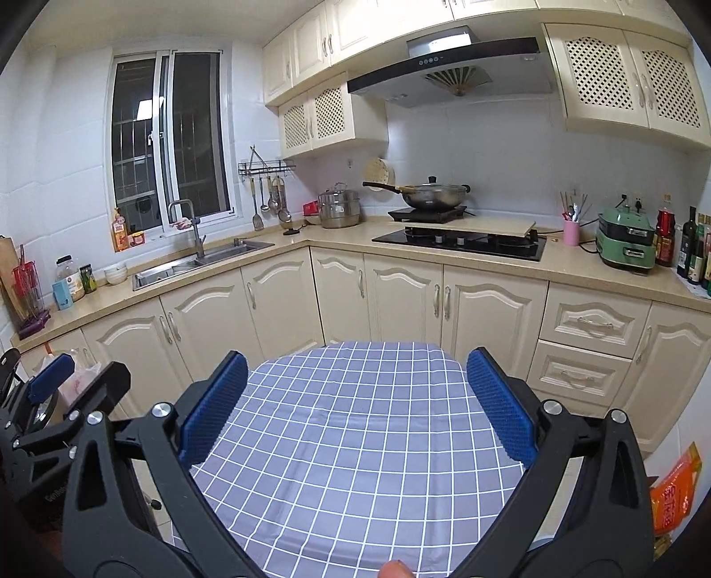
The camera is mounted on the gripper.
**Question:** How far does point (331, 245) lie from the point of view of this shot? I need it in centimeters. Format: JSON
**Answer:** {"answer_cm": 142.0}

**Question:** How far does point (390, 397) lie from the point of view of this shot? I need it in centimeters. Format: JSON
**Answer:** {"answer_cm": 45.6}

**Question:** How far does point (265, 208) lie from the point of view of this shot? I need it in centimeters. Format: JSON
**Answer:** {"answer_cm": 190.2}

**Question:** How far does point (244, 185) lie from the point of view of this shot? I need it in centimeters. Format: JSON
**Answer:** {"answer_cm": 175.9}

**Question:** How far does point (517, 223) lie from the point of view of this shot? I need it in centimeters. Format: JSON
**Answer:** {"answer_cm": 108.2}

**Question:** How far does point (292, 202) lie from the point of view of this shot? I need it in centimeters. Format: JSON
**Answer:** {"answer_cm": 204.7}

